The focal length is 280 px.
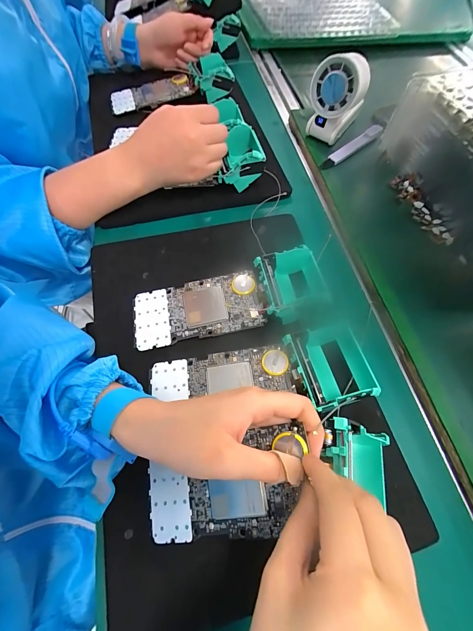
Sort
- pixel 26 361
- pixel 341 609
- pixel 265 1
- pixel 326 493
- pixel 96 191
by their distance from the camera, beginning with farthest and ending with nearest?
pixel 265 1 → pixel 96 191 → pixel 26 361 → pixel 326 493 → pixel 341 609

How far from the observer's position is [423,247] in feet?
1.143

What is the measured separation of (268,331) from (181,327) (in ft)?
0.284

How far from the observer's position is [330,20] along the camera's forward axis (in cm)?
60.8

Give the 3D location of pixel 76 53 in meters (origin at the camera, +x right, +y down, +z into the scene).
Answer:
(-0.238, -0.387, 0.413)

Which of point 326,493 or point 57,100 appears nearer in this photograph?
point 326,493

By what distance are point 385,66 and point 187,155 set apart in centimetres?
66.5

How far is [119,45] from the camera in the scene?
0.471 meters

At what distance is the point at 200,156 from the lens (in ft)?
1.042

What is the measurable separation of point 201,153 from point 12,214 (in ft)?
0.702

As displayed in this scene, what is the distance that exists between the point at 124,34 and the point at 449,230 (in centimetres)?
60.0

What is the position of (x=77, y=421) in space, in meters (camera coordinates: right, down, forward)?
(-0.107, 0.072, 0.188)

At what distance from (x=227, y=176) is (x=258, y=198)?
0.052 meters

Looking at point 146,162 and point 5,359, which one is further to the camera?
point 146,162

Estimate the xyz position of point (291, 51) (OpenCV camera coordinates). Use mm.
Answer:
(117, -567, 596)

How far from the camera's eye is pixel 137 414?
7.36 inches

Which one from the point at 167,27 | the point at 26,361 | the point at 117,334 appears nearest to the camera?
the point at 26,361

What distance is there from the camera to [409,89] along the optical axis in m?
0.352

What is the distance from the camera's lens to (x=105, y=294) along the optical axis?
0.994 ft

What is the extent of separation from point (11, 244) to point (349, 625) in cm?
40.4

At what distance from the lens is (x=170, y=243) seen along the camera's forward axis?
33.5 cm

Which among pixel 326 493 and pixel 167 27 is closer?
pixel 326 493

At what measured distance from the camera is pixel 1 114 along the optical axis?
301 millimetres
